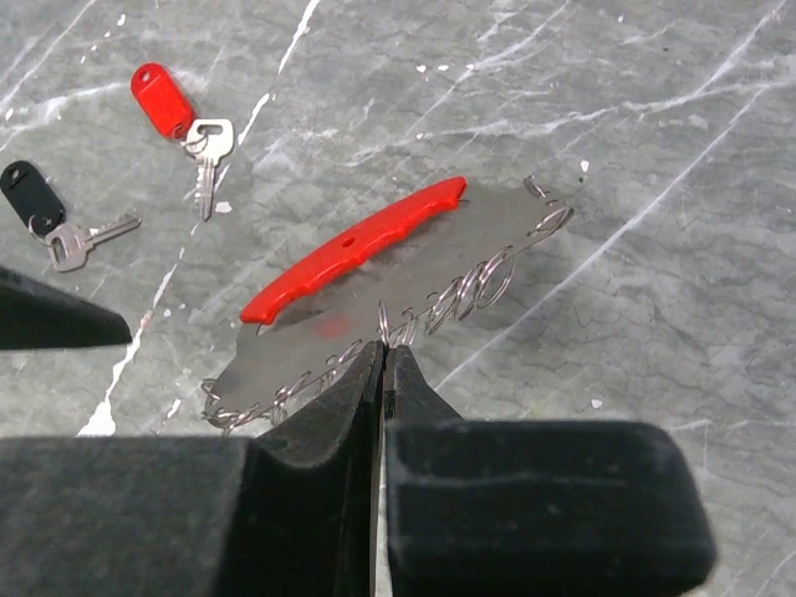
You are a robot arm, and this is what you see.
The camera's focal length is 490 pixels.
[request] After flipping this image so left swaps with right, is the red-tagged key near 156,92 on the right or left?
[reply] right
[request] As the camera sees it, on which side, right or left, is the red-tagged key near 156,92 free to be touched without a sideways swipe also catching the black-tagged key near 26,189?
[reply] right
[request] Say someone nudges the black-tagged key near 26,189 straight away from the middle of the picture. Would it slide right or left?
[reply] left
